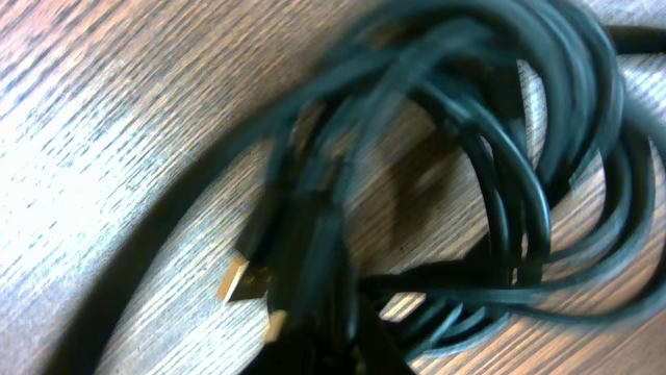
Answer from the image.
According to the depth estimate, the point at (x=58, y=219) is 100 mm from the camera.
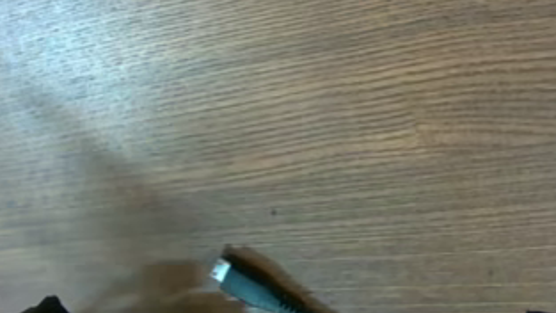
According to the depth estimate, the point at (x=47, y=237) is 294 mm from the camera.
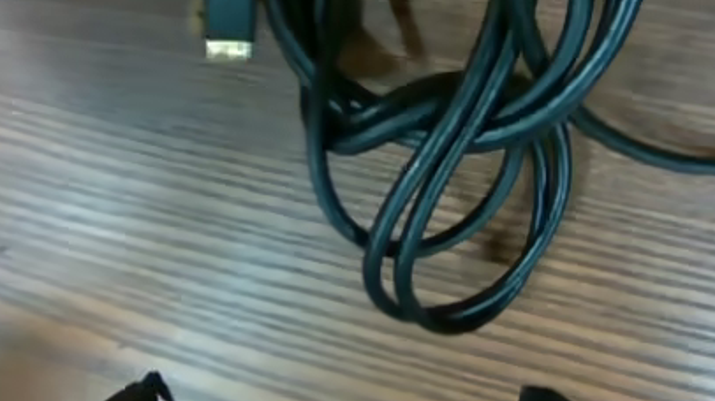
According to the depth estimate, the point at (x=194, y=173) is 227 mm from the camera.
